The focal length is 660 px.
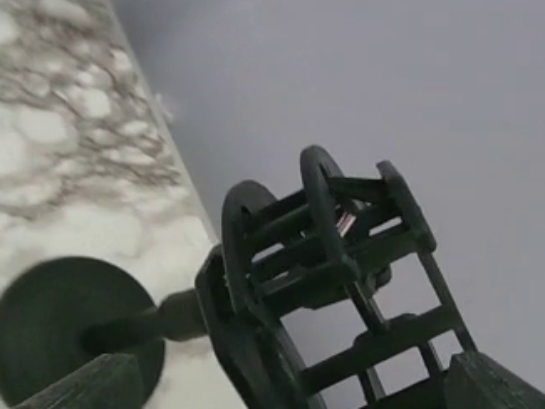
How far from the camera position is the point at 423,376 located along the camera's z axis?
1.513 feet

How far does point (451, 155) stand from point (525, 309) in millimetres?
108

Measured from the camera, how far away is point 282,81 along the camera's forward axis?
0.471 m

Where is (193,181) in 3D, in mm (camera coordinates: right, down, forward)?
(-64, -17, 555)

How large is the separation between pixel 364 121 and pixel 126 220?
0.568 ft

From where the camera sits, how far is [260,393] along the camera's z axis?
0.171 m

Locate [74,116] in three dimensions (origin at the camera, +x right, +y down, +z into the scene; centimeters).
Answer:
(-13.0, -5.7, 45.5)

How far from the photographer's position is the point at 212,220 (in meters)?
0.524

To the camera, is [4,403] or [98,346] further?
[98,346]

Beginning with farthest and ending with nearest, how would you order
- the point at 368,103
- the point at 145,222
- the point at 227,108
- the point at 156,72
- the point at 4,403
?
1. the point at 156,72
2. the point at 227,108
3. the point at 145,222
4. the point at 368,103
5. the point at 4,403

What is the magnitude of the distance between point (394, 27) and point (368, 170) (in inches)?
3.65

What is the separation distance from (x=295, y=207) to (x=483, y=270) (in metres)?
0.265

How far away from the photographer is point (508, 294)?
40.5 cm

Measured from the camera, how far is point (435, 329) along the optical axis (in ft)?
0.656

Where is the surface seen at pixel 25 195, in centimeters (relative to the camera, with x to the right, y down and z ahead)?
(-15.0, -0.5, 41.6)

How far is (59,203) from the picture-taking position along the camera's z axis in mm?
428

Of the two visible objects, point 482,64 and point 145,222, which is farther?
point 145,222

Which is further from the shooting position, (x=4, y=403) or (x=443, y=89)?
(x=443, y=89)

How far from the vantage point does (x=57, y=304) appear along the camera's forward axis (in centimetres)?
39.3

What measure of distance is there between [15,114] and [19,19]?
0.067 m

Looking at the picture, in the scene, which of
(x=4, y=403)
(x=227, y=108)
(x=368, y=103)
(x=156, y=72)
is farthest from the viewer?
(x=156, y=72)

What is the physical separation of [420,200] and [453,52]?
0.309ft

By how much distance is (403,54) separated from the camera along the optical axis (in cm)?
40.6
